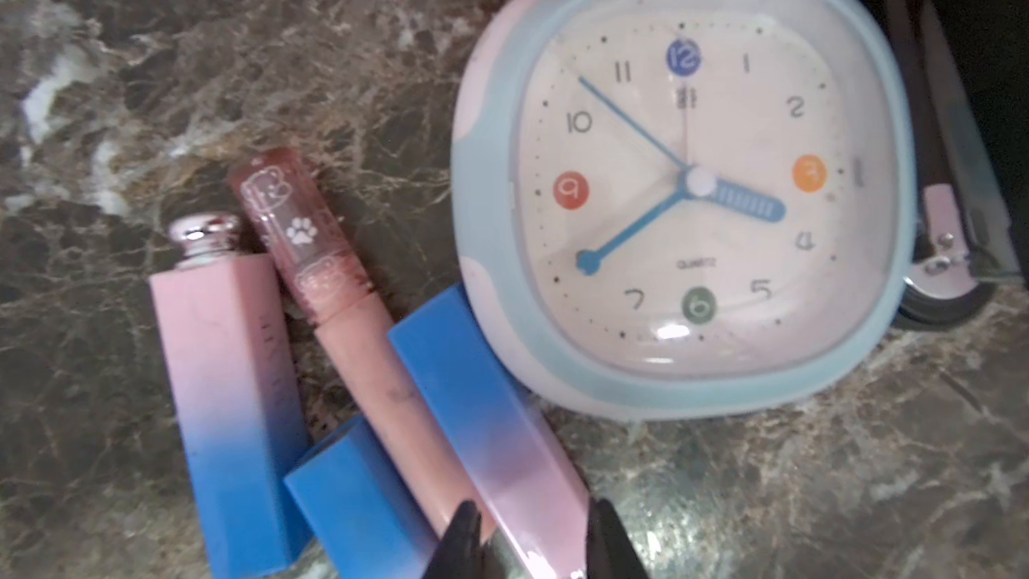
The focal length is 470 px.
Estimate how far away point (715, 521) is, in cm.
13.2
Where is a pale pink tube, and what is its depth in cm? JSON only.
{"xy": [296, 223], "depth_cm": 11.3}
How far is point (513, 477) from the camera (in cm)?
11.1
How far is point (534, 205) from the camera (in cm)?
9.7
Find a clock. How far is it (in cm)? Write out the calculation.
Pixel: (682, 154)
Endpoints: (453, 194), (913, 167)
Size in the image = √((913 - 453)² + (194 - 167)²) = 461 px
Real size ≈ 10.2 cm
Depth = focal length × real size / size in the image = 470 × 10.2 / 461 = 10.4 cm
